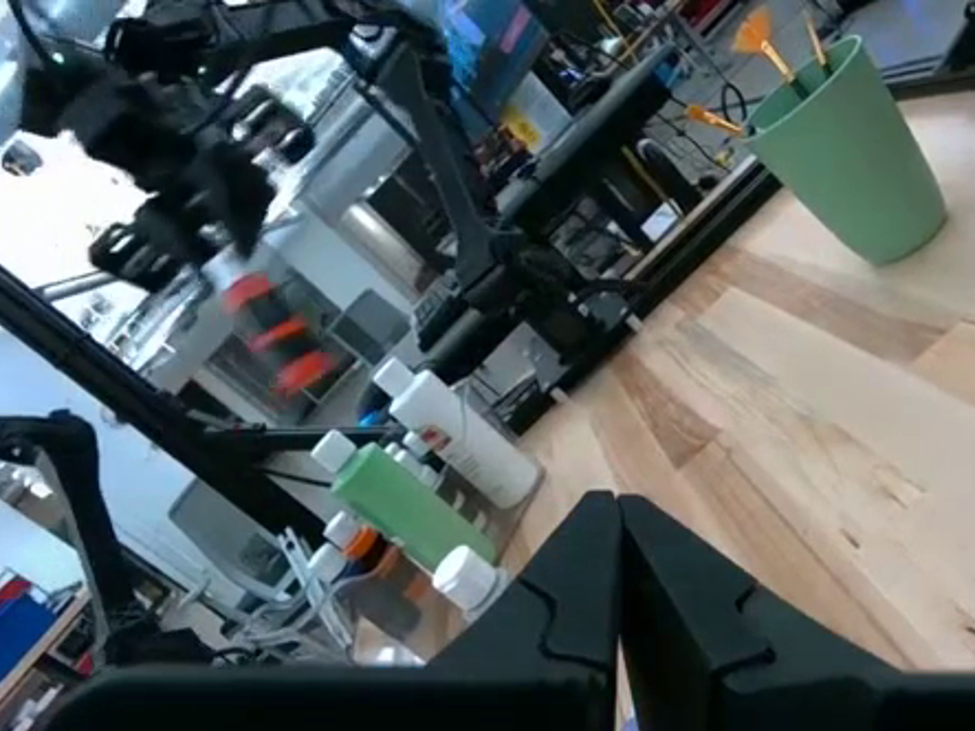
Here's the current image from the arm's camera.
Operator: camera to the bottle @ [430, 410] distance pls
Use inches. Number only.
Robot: 23.4
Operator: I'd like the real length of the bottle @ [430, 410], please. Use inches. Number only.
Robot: 6.5
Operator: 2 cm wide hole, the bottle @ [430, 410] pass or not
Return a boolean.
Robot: False
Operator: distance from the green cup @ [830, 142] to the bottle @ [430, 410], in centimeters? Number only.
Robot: 35.6
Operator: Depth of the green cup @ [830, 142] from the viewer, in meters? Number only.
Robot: 0.410
